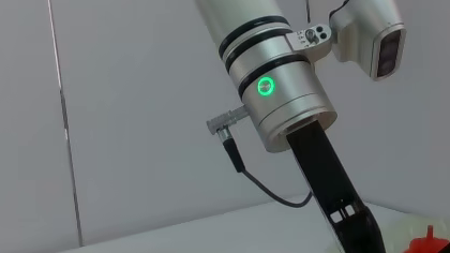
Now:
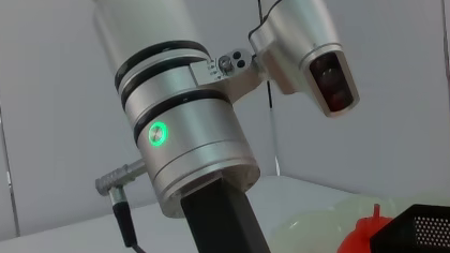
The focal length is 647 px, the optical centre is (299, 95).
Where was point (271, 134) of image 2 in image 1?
hidden
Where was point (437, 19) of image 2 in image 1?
out of view
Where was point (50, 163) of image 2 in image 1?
[112, 177]
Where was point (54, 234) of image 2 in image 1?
[115, 244]
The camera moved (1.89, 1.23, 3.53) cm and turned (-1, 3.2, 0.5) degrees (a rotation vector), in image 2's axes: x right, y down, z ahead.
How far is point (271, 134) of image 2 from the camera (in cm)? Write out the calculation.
In image 1: hidden, so can't triangulate
Estimated depth ≈ 108.1 cm
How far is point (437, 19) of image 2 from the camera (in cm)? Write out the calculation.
In image 1: out of view, so can't triangulate
Estimated depth ≈ 73.5 cm
